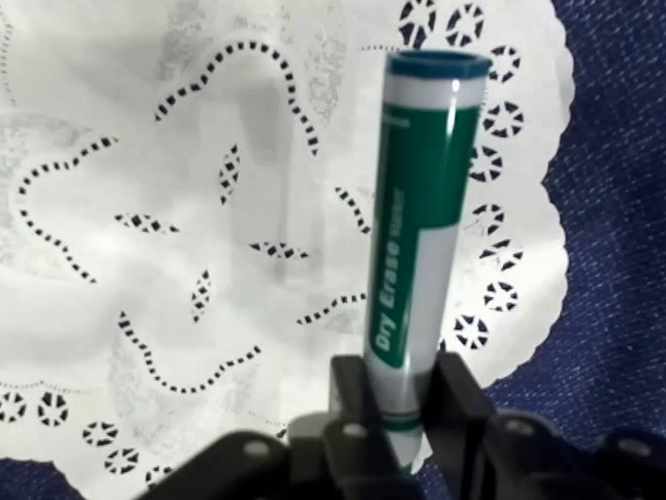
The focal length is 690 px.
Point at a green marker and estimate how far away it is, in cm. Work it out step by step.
Pixel: (426, 228)
Edges: (371, 251), (452, 263)
Size in the image = sqrt((452 - 371)**2 + (263 - 251)**2) = 82 px
True size ~ 1.6 cm
Distance from the camera = focal length * true size / size in the image = 690 * 1.6 / 82 = 13.5 cm
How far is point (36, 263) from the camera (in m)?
0.232
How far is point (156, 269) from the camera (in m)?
0.237
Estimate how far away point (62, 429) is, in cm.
25.9
